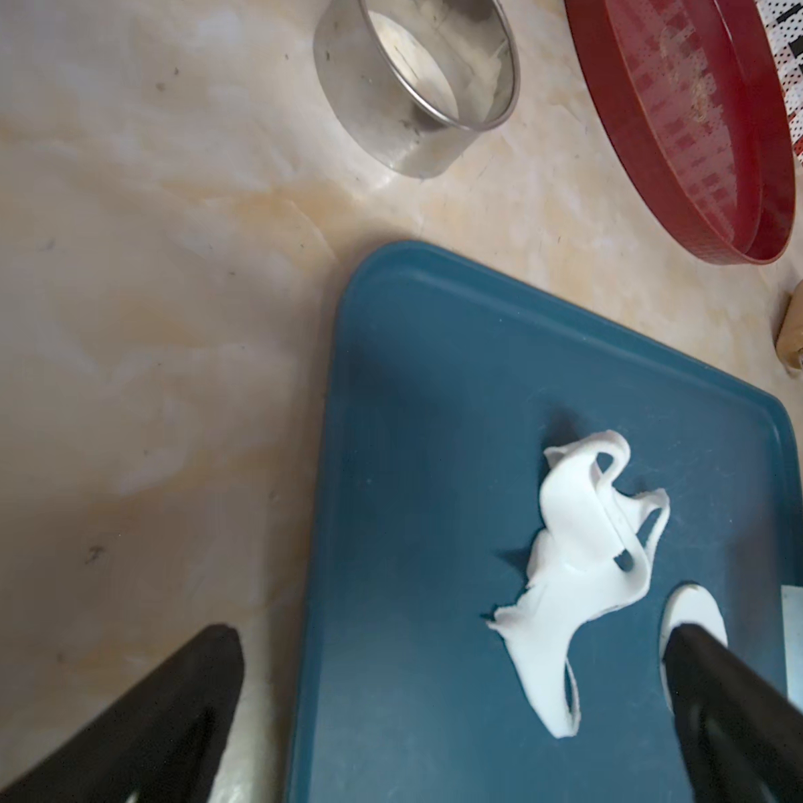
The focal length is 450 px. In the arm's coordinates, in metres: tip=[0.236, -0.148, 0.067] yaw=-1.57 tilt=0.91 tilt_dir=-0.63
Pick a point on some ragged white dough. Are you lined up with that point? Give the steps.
Ragged white dough: at (581, 587)
Where the gripper would land if it went straight down: (342, 607)
Gap right in the image ≈ 0.104 m
Gap up in the image ≈ -0.004 m
Image right, in the arm's axes = (cos(yaw), sin(yaw)) = (cos(-1.57), sin(-1.57)) = (0.001, -1.000)
Image up, in the arm's axes = (-sin(yaw), cos(yaw)) = (1.000, 0.001)
Move = gap right * image right + gap up * image up = 0.104 * (0.001, -1.000) + (-0.004) * (1.000, 0.001) = (-0.004, -0.104) m
Target = tip + move = (0.236, -0.148) + (-0.004, -0.104) = (0.232, -0.252) m
Distance to move = sqrt((-0.004)^2 + (-0.104)^2) = 0.104 m
Lined up (within 0.02 m)? 0.104 >= 0.02, so no
